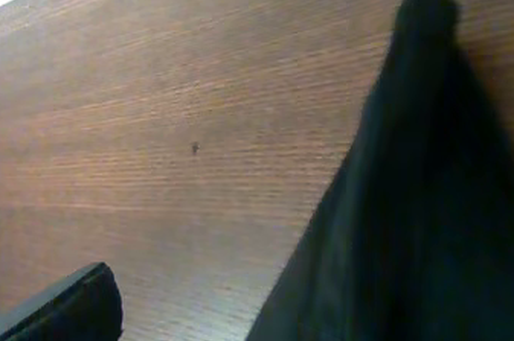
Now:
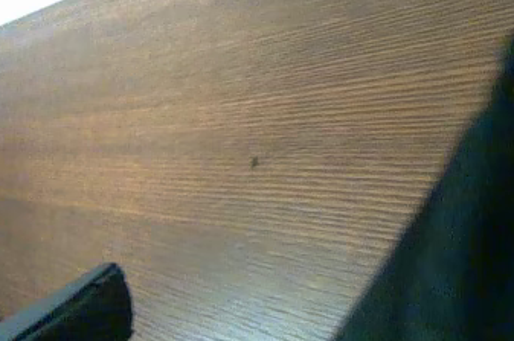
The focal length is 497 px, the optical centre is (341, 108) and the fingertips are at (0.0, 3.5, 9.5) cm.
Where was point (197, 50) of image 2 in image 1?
[137, 43]
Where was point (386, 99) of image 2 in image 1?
[309, 77]
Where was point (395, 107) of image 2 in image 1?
[317, 84]
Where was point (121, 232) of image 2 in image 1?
[76, 227]
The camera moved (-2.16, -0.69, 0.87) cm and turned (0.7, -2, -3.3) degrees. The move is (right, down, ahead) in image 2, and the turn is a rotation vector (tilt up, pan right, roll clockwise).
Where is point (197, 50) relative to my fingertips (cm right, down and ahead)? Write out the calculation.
Same point in image 1: (137, 43)
Lens distortion: small
Corrected for the turn = (137, 43) rotated by (-0.7, 2, 3.3) degrees = (161, 39)
Parallax in x = 161 - 197 = -36 px
Pixels from centre = 161 - 341 = -180 px
Depth = (focal length * move right - pixels from centre * move ahead) / parallax = (497 * (-2.16) - (-180) * 0.87) / (-36) = (-1073.52 - (-156.6)) / (-36) = -916.92 / (-36) = 25.5 cm
Right of the camera = (x - centre x) * depth / focal length = (197 - 341) * 25.5 / 497 = -7.4 cm
Down from the camera = (y - centre y) * depth / focal length = (50 - 108) * 25.5 / 497 = -3.0 cm
From the fingertips = (right, down, depth) - fingertips = (-7.4, -3.0, 25.5) - (0.0, 3.5, 9.5) = (-7.4, -6.5, 16.0) cm
Between the fingers? no
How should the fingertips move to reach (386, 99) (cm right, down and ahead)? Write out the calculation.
Same point in image 1: (309, 77)
Lens distortion: small
Corrected for the turn = (309, 77) rotated by (-0.7, 2, 3.3) degrees = (328, 82)
Parallax in x = 328 - 386 = -58 px
Pixels from centre = 328 - 341 = -13 px
Depth = (focal length * move right - pixels from centre * move ahead) / parallax = (497 * (-2.16) - (-13) * 0.87) / (-58) = (-1073.52 - (-11.31)) / (-58) = -1062.21 / (-58) = 18.3 cm
Right of the camera = (x - centre x) * depth / focal length = (386 - 341) * 18.3 / 497 = 1.7 cm
Down from the camera = (y - centre y) * depth / focal length = (99 - 108) * 18.3 / 497 = -0.3 cm
From the fingertips = (right, down, depth) - fingertips = (1.7, -0.3, 18.3) - (0.0, 3.5, 9.5) = (1.7, -3.8, 8.8) cm
Between the fingers? no
